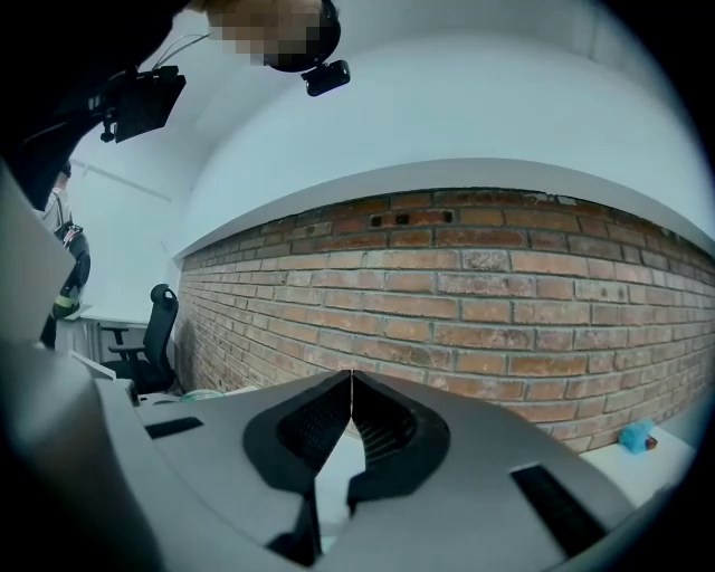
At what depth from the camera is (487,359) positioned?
0.299 m

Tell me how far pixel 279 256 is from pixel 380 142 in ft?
1.679

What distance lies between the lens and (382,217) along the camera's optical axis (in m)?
0.458

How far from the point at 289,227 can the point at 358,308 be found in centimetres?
43.7

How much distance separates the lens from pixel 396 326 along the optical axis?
0.400 m

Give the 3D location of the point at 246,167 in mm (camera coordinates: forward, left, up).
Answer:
(655, 543, 624)

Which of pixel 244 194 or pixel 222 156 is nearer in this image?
pixel 244 194

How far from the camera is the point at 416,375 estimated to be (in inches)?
14.16

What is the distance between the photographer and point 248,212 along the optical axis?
0.540m

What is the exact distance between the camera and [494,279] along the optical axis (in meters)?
0.318

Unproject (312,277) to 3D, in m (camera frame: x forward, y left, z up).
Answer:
(0.535, 0.135, 0.041)

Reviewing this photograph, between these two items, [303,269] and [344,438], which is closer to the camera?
[344,438]

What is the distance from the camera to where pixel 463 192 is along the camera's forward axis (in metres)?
0.367

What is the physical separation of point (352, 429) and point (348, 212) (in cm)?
64.9

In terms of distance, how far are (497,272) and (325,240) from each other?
48.8 centimetres

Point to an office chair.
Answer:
[154, 335]

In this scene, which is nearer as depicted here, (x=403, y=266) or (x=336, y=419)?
(x=336, y=419)

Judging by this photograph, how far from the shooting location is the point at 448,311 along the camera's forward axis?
1.161 feet
